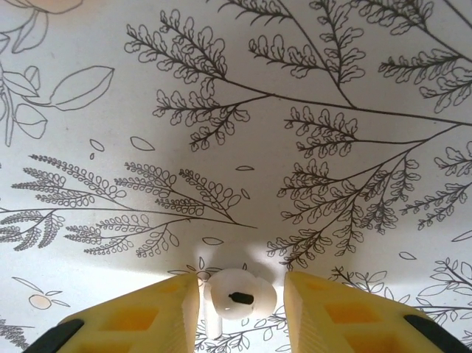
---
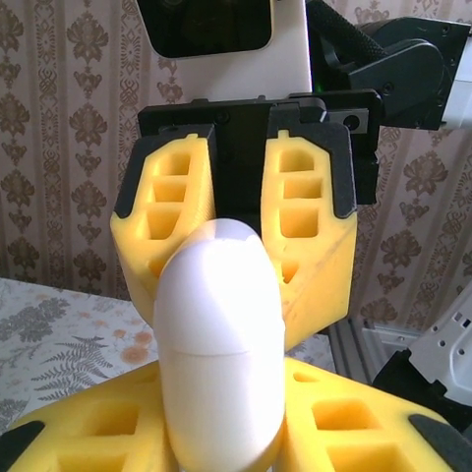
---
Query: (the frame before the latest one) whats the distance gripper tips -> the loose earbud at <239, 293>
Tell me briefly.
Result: Around 0.5 centimetres, I'd say.
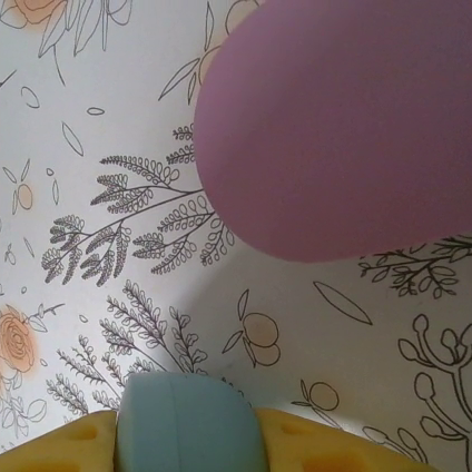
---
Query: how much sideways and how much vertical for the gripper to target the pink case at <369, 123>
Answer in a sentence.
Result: Slide 2.3 centimetres to the right and 6.5 centimetres up.
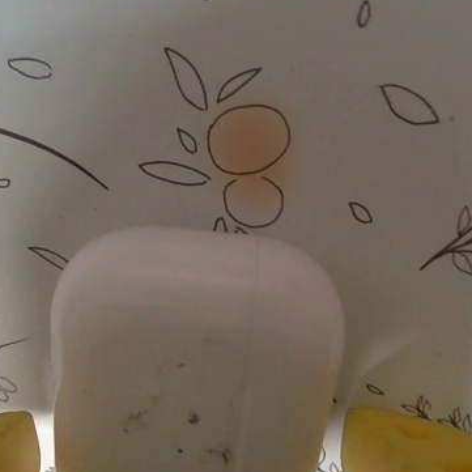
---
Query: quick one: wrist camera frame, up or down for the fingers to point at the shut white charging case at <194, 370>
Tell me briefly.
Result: Looks like up.
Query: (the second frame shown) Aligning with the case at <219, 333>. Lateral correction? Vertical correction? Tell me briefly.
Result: Just 0.1 centimetres to the left and 3.4 centimetres up.
